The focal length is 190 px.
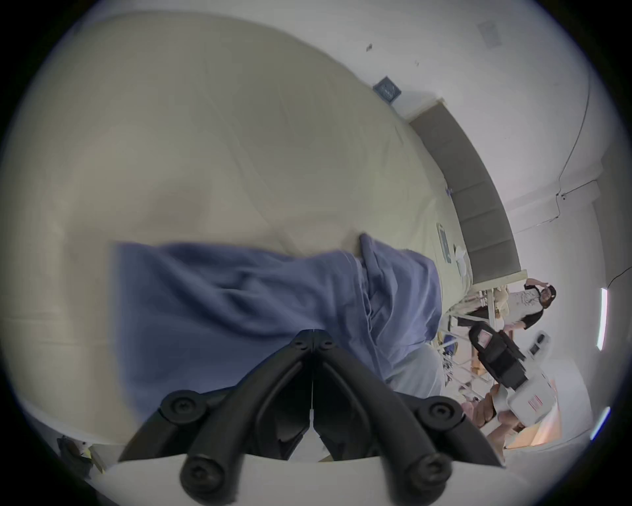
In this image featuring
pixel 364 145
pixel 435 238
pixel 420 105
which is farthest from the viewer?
pixel 420 105

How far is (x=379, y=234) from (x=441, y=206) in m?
0.598

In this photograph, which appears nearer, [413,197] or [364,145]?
[364,145]

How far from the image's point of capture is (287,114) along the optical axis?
215 millimetres

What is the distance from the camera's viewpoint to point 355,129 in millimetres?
338

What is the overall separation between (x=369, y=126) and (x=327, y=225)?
38.7 cm

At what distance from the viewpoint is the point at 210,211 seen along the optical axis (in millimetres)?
129

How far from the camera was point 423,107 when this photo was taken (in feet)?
2.877

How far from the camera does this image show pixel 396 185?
0.387m

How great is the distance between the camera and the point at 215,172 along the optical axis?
137mm

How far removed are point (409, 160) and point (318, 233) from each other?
0.567m

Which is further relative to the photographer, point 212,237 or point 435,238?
point 435,238

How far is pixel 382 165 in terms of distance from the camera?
0.363m

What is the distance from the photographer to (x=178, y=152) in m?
0.117

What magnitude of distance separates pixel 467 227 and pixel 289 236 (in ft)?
3.254

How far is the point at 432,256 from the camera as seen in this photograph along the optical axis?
1.406ft

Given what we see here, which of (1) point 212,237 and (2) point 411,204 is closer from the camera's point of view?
(1) point 212,237

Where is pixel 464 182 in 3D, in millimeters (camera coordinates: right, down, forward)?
(789, -378, 744)

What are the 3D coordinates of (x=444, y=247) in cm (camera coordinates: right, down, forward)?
(44.0, -2.0, 54.7)

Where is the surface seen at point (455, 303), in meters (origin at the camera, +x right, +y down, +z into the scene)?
(0.499, 0.179, 0.538)

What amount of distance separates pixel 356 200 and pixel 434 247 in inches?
13.92

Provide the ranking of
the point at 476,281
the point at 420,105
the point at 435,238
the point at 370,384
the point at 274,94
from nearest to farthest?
1. the point at 370,384
2. the point at 274,94
3. the point at 435,238
4. the point at 476,281
5. the point at 420,105

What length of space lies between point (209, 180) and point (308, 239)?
0.108 meters
